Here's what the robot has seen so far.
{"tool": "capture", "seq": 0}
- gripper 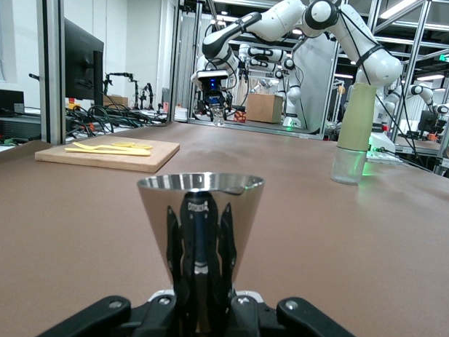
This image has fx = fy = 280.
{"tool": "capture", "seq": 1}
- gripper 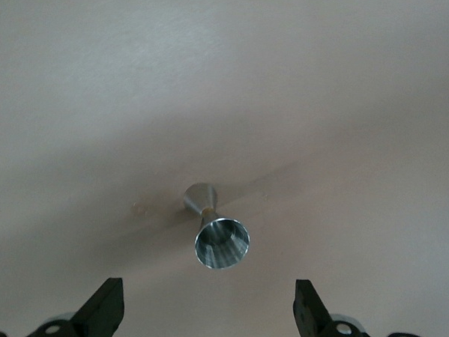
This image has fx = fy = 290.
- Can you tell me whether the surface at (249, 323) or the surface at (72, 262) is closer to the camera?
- The surface at (72, 262)
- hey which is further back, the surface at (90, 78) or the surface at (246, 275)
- The surface at (246, 275)
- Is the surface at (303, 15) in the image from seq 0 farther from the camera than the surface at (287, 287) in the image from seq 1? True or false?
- True
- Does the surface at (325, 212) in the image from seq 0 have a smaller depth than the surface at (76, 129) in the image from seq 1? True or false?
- False
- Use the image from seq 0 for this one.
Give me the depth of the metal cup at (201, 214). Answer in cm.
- 9.8cm
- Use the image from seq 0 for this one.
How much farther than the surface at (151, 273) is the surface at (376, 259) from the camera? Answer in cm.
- 6.8cm
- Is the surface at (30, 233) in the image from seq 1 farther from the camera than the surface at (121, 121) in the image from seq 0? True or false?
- False
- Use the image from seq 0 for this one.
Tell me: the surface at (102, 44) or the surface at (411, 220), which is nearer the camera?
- The surface at (411, 220)
